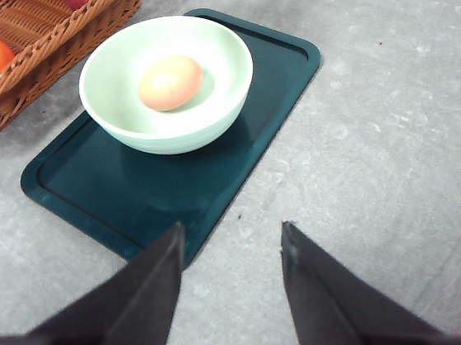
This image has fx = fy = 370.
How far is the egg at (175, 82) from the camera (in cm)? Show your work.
True span ≈ 5.4 cm
Endpoints: (140, 82), (201, 82)
Span in the image = 201 − 140 = 61 px
Depth = focal length × true span / span in the image = 370 × 5.4 / 61 = 32.8 cm
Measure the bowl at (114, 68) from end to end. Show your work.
True span ≈ 12.6 cm
Endpoints: (79, 85), (249, 85)
Span in the image = 249 − 79 = 170 px
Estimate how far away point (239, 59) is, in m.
0.301
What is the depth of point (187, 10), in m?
0.436
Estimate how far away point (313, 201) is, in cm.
29.0
